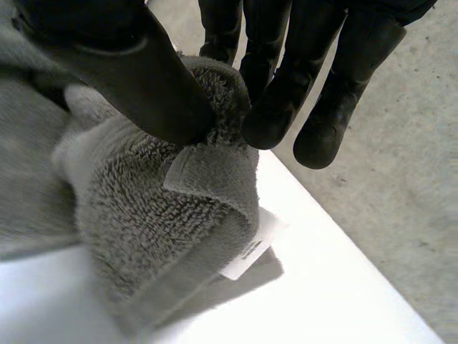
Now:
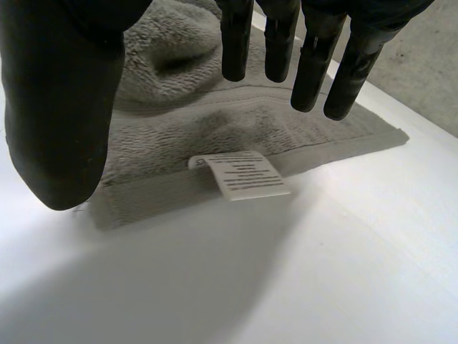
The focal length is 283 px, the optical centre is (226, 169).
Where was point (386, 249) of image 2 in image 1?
out of view
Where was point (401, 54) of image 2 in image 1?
[342, 179]
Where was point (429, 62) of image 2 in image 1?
[363, 193]
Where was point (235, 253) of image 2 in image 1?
out of view
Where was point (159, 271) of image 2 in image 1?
out of view
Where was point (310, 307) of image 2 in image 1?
out of view
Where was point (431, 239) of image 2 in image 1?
out of view
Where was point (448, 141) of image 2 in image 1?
[368, 277]
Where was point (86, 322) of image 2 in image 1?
out of view
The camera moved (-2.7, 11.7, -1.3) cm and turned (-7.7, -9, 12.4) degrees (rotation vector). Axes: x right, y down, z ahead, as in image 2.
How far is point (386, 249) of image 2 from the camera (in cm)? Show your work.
Match in image 1: out of view, so can't triangulate
Estimated depth ≈ 18.8 cm
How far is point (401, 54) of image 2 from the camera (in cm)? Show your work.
Match in image 1: (342, 179)
Lens distortion: small
Without the rotation = (342, 179) rotated by (7.7, 9, -12.4) degrees = (394, 108)
Parallax in y = 108 - 54 = 54 px
Pixels from centre = 108 - 169 = -61 px
Depth = (focal length * move down - pixels from centre * move ahead) / parallax = (283 * 11.7 - (-61) * (-1.3)) / 54 = (3311.1 - 79.3) / 54 = 3231.8 / 54 = 59.8 cm
